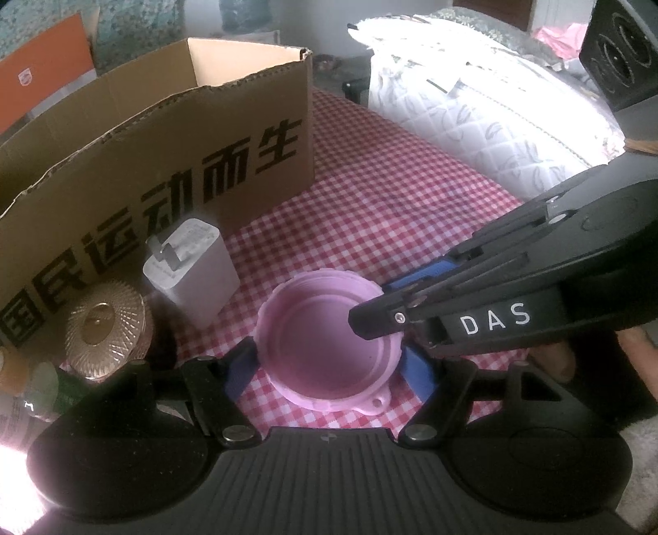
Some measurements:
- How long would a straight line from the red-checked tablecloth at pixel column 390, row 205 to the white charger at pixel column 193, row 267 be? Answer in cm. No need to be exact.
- ~15 cm
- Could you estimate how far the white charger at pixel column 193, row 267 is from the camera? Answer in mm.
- ~137 mm
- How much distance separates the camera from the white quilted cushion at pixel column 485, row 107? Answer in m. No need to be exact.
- ~0.42 m
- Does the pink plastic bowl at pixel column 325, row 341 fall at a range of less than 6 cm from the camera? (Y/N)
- N
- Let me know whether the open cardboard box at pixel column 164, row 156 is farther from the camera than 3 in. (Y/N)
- Y
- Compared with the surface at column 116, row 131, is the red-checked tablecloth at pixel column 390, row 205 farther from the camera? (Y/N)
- Y
